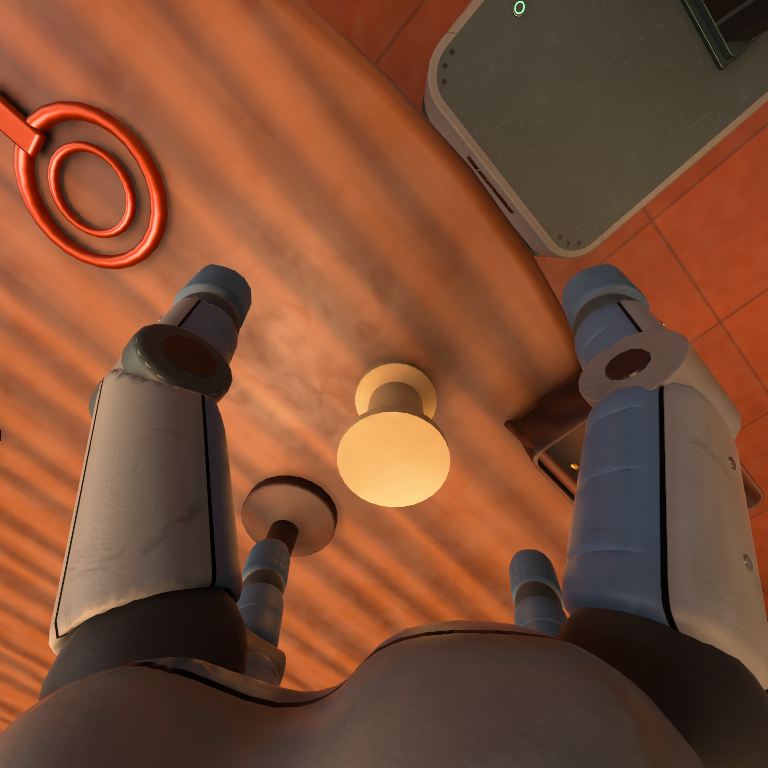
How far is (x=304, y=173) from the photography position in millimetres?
228

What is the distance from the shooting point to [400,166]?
0.735 ft

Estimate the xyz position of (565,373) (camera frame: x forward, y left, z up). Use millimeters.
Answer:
(271, -141, 8)

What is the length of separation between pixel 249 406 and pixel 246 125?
0.654ft

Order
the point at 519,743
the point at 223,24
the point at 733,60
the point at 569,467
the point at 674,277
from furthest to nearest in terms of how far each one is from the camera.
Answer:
the point at 674,277 > the point at 733,60 > the point at 569,467 > the point at 223,24 > the point at 519,743

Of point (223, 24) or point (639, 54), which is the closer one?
point (223, 24)

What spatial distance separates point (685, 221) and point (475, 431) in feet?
3.28

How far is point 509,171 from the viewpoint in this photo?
63.9 cm

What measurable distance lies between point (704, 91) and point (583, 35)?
226 mm

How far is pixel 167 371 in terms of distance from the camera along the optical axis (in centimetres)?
6.9

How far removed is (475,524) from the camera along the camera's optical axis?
0.33 m

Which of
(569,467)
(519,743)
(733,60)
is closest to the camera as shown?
(519,743)

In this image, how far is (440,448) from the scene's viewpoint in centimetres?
19.8

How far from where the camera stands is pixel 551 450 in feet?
0.95

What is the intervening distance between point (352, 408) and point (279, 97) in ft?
0.70

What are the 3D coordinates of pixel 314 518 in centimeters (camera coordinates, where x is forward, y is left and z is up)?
(31.8, 6.3, -12.3)

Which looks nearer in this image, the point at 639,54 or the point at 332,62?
the point at 332,62

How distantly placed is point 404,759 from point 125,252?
1.027ft

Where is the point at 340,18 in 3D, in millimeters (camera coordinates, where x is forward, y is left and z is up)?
(761, 95, 797)

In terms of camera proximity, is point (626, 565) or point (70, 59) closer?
point (626, 565)

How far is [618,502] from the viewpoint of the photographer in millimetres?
52

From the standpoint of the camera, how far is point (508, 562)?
34.9 cm

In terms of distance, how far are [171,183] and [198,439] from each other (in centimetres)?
25.0
